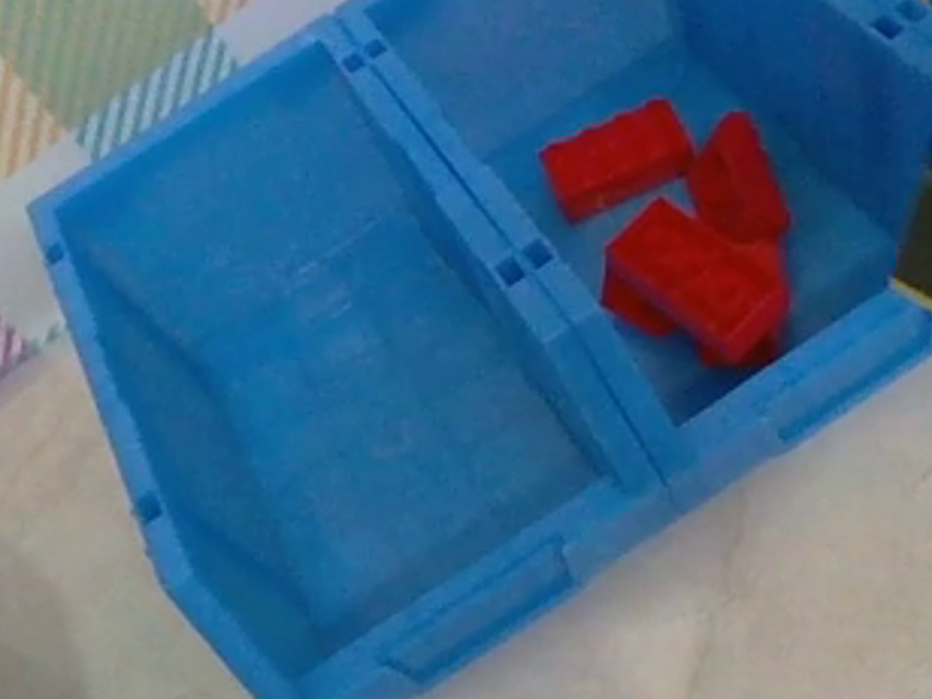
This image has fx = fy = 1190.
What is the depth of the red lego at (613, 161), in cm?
51.7
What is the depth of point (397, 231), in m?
0.56
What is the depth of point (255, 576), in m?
0.43
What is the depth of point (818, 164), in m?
0.51
